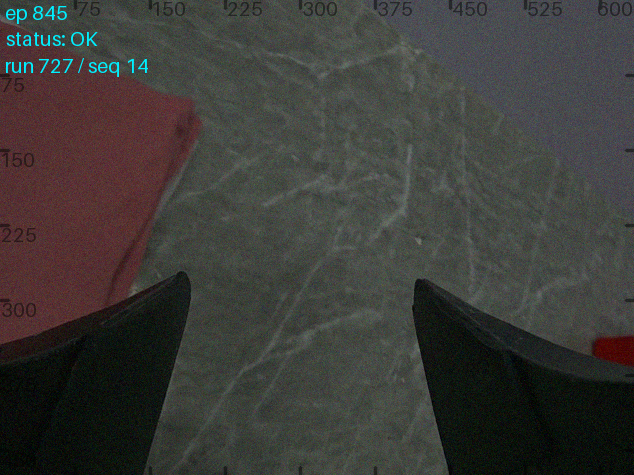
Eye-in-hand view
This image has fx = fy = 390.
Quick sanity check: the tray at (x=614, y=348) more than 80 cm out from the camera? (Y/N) N
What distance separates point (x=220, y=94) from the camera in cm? 37.6 cm
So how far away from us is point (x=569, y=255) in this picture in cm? 61.7 cm
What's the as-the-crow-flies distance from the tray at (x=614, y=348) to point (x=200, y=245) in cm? 60.0 cm
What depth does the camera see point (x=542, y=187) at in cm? 62.6 cm
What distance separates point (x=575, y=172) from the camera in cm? 69.2 cm
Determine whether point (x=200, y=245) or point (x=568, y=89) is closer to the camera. point (x=200, y=245)
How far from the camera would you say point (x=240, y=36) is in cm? 40.4 cm
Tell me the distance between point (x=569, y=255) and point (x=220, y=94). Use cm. 57.9 cm
